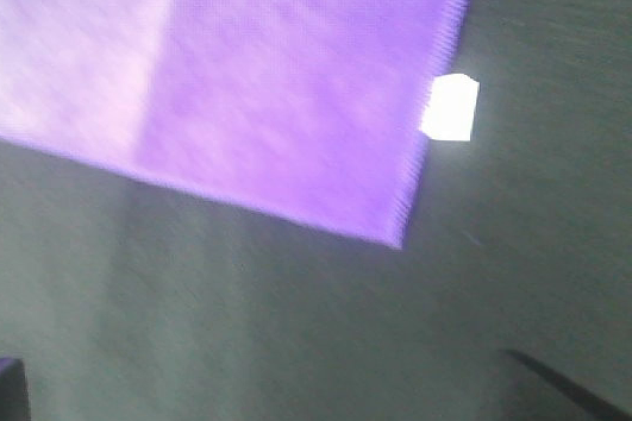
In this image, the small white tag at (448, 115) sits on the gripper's right.
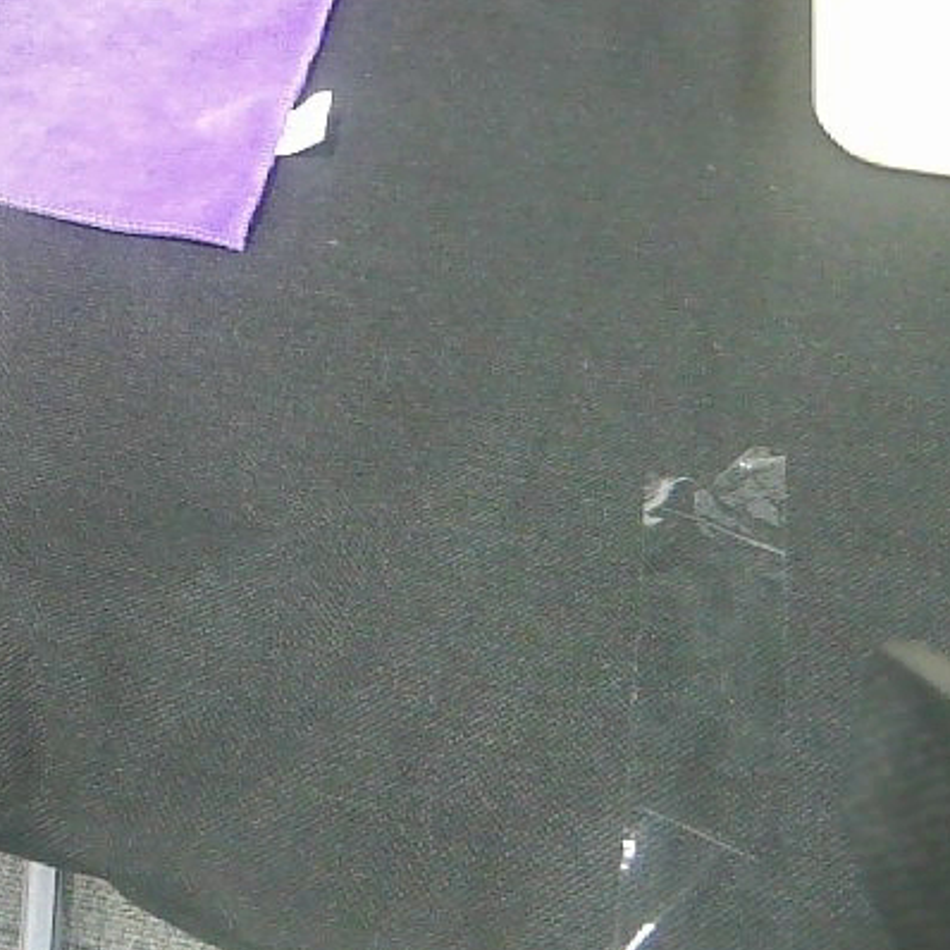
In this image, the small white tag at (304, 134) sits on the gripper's left.
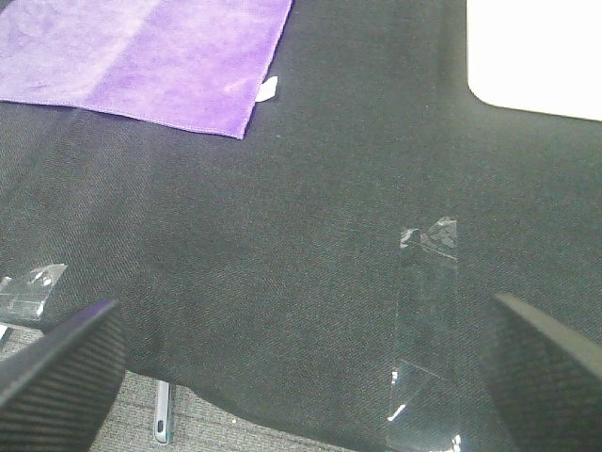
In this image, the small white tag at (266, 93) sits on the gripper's left.
